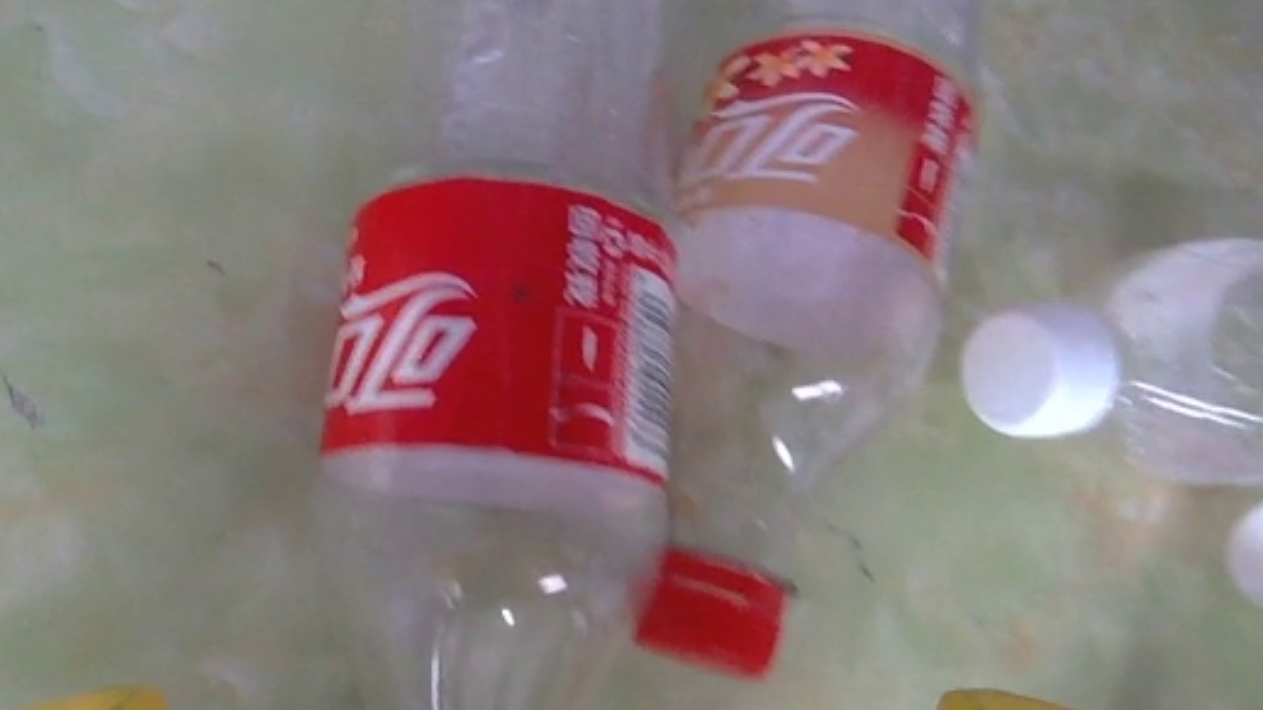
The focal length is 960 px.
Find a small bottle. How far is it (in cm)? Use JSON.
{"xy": [1191, 355], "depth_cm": 22.7}
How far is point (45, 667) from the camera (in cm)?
17.0
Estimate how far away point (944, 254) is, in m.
0.192
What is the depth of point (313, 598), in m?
0.188
